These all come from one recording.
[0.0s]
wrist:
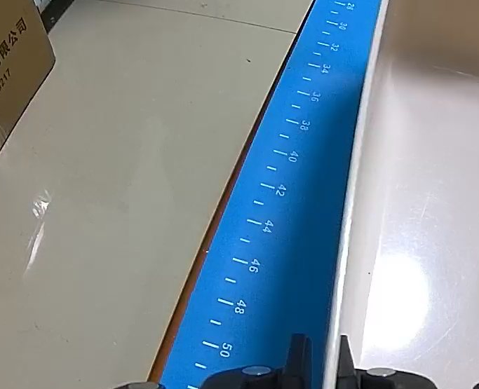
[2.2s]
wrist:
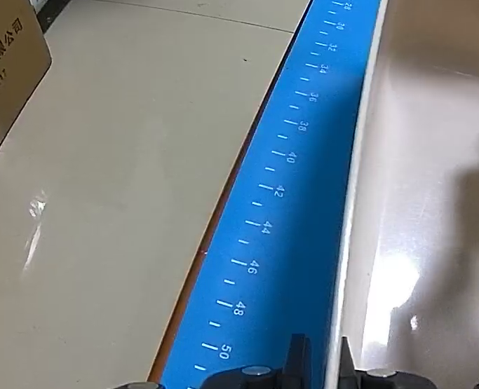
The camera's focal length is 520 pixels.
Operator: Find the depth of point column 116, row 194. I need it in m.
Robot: 0.759 metres.
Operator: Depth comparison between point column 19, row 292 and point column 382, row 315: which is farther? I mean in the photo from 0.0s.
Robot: Point column 19, row 292.
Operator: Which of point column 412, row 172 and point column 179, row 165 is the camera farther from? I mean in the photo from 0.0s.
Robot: Point column 179, row 165.
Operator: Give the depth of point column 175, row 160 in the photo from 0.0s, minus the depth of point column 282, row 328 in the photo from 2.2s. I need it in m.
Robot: 0.567 metres.
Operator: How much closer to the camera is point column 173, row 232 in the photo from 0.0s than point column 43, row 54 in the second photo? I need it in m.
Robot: 0.112 metres.
